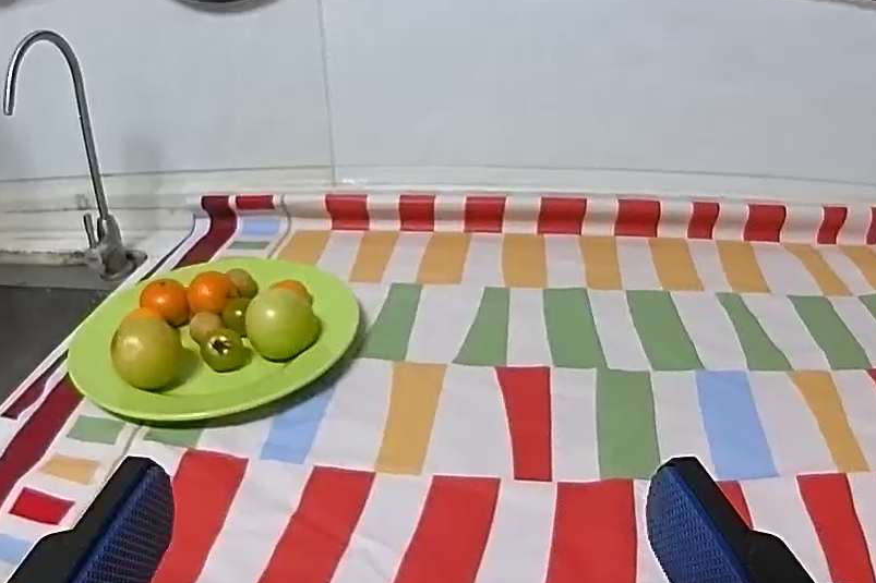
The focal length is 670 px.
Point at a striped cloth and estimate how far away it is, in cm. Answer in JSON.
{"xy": [621, 396], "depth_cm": 41.1}
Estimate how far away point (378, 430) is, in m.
0.395
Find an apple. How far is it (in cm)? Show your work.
Location: (283, 324)
Endpoints: (254, 298), (305, 349)
Apparent size = √((305 - 254)² + (349 - 298)²) = 72 px
Actual size ≈ 4.9 cm
Distance from the camera = focal length · actual size / apparent size = 670 · 4.9 / 72 = 45.6 cm
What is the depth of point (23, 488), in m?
0.345
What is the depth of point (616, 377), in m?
0.429
